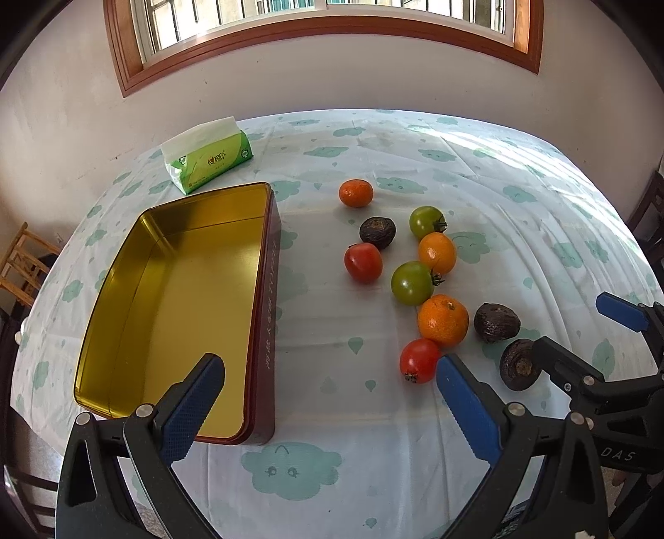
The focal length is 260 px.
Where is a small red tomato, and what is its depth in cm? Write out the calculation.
Location: (363, 261)
Endpoints: (357, 243), (370, 283)
Apparent span = √((370 - 357)² + (283 - 243)²) = 42 px
True span ≈ 3.5 cm
Distance from the camera = focal length × true span / apparent span = 260 × 3.5 / 42 = 21.7 cm
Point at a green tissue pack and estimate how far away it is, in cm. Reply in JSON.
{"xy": [215, 146], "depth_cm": 32.9}
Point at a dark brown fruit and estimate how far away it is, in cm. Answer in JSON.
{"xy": [496, 322], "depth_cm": 16.3}
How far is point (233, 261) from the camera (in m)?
0.250
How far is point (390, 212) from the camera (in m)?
0.279
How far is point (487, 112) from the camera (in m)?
0.640
